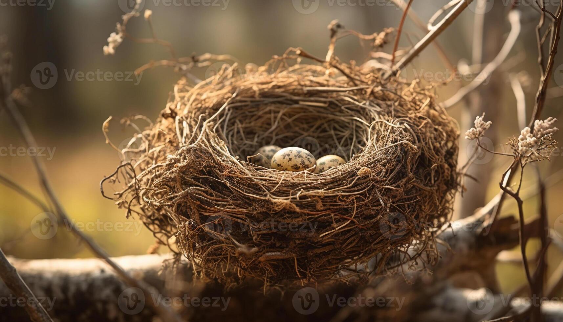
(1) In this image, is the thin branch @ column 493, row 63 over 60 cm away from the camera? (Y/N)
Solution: N
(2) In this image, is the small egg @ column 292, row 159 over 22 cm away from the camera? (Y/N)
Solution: Y
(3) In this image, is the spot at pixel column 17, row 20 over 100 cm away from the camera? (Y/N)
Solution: N
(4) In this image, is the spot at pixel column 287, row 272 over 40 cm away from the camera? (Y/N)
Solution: N
